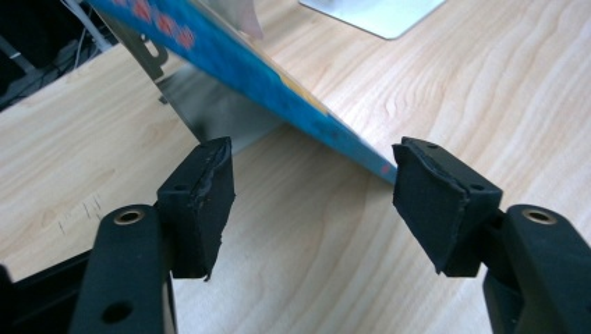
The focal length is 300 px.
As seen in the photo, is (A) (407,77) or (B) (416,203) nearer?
(B) (416,203)

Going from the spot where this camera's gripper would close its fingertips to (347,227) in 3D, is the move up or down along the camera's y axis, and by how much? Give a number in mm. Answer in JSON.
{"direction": "down", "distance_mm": 30}

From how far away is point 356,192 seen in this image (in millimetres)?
198

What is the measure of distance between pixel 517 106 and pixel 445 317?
0.159 m

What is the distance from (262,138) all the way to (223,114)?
1.75 inches

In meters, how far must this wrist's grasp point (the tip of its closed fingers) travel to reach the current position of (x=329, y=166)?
0.101

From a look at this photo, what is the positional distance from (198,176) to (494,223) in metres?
0.079

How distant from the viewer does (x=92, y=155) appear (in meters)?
0.263

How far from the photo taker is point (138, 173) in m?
0.242

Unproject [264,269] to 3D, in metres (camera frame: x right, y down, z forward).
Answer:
(-0.019, 0.061, 0.181)

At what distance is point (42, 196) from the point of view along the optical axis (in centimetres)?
24.5

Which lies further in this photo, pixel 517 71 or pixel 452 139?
pixel 517 71

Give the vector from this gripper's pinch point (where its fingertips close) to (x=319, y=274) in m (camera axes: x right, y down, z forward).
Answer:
(0.004, 0.054, 0.060)

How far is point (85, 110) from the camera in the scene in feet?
0.987

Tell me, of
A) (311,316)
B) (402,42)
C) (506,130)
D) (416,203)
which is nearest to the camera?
(416,203)

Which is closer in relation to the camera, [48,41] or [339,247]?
[339,247]

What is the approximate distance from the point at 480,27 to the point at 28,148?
43.1 cm

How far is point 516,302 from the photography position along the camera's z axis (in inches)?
2.59

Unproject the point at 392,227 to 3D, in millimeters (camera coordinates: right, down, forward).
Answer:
(58, 36, 181)

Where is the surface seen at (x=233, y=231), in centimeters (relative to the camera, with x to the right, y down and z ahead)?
(-4.1, 4.2, 19.8)

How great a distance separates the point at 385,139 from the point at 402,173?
114 mm

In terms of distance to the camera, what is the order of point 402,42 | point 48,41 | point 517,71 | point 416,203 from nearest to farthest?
point 416,203 → point 517,71 → point 402,42 → point 48,41

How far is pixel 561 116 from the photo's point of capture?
0.666 feet

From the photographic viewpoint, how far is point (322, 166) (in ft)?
0.703

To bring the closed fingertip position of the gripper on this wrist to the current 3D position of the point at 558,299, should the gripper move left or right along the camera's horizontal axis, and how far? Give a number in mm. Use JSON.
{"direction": "right", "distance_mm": 34}

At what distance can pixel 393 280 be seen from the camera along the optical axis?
6.48 inches
